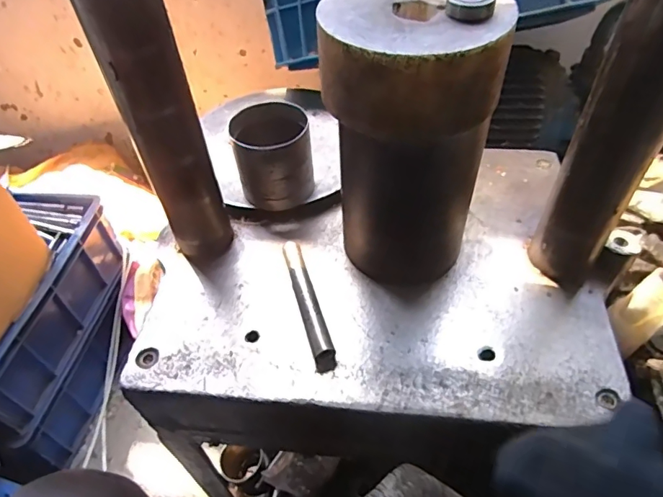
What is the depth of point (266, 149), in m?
0.516
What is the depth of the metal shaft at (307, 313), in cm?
47.8
